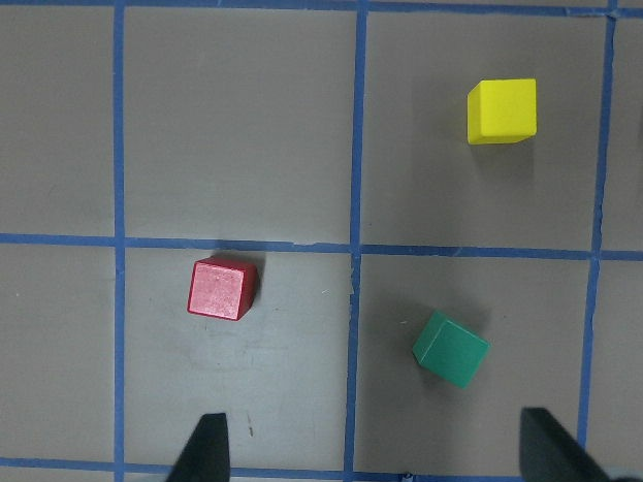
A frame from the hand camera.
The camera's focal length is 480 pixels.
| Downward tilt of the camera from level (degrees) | 84 |
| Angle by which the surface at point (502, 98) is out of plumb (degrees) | 88 |
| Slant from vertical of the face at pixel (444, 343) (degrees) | 86 |
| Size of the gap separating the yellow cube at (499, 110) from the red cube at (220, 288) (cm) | 23.6 |
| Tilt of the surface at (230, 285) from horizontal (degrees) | 3 |
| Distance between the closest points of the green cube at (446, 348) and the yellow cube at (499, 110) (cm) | 16.2 |
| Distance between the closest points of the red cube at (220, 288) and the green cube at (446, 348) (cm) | 16.2 |
